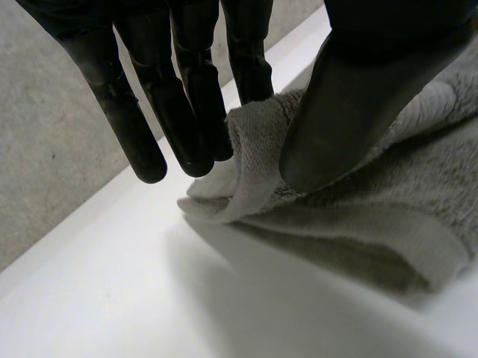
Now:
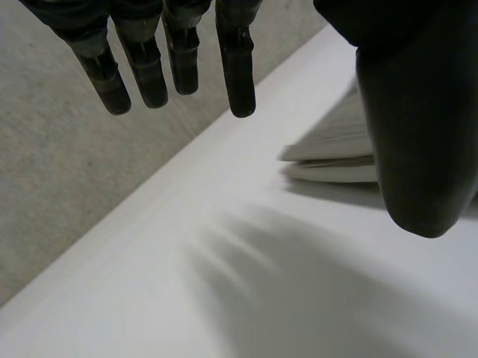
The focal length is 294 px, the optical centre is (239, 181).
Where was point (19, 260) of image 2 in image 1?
out of view
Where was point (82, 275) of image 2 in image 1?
[40, 278]
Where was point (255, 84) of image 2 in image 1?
hidden
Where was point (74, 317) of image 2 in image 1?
[24, 327]
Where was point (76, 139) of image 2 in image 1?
[38, 128]
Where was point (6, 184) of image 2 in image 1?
out of view
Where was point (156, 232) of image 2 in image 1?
[123, 229]
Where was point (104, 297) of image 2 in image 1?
[60, 303]
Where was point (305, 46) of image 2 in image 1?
[287, 37]
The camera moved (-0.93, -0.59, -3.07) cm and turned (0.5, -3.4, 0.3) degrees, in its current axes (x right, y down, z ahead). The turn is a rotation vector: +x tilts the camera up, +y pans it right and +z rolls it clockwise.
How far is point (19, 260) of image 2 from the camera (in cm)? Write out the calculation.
In image 1: out of view, so can't triangulate
Depth ≈ 54.8 cm
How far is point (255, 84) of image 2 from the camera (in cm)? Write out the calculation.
In image 1: hidden, so can't triangulate
Depth ≈ 74.0 cm
